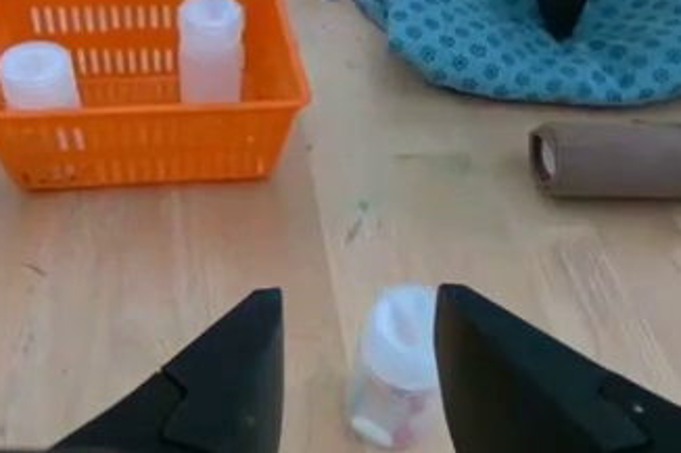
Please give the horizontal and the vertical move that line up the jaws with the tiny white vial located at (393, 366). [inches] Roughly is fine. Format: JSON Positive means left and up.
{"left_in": -1, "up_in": -3}
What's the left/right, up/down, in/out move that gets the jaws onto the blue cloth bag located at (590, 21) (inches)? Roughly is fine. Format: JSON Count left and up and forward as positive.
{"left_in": -7, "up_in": 1, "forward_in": 13}
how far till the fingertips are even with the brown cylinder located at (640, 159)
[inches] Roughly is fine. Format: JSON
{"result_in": 9}
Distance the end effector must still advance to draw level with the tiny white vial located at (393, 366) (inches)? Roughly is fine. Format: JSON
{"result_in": 3}
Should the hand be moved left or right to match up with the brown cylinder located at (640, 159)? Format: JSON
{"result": "right"}
